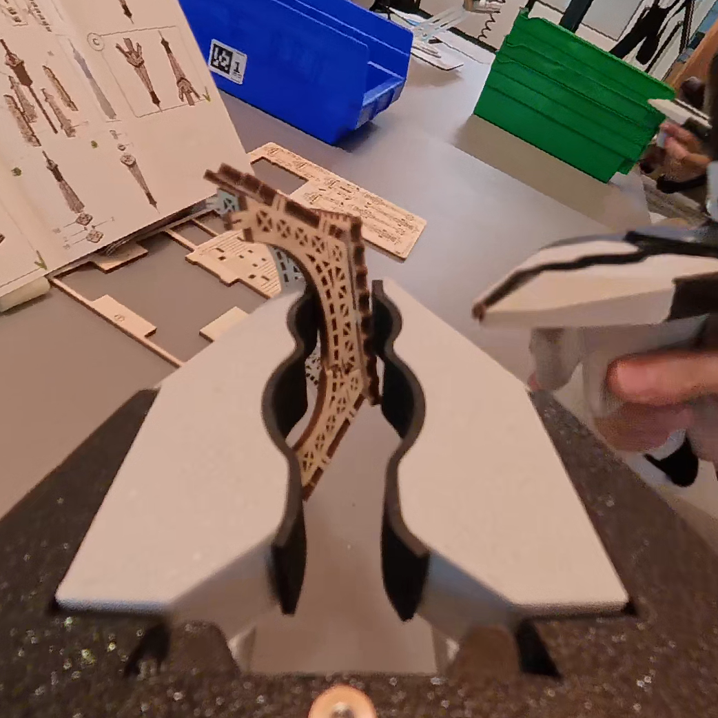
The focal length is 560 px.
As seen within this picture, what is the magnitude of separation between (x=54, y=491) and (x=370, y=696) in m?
0.051

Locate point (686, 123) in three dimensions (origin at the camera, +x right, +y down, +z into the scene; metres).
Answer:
(0.538, -0.391, 0.912)

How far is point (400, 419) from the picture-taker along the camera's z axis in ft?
0.350

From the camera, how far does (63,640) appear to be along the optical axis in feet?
0.199

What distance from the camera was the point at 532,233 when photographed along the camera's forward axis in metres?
0.606

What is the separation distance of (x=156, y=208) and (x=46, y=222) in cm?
6.3

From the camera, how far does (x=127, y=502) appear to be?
0.248 feet

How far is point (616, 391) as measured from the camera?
0.683 ft

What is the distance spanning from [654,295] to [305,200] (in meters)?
0.321

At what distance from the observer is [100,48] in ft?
1.026

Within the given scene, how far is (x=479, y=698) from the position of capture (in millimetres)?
53

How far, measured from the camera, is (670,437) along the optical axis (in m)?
0.257

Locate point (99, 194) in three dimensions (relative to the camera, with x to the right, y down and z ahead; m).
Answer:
(-0.140, -0.090, 0.294)

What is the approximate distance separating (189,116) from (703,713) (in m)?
0.392

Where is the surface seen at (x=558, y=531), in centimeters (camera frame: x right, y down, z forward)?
(2.6, 2.2, 7.4)

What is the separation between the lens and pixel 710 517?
0.346 metres
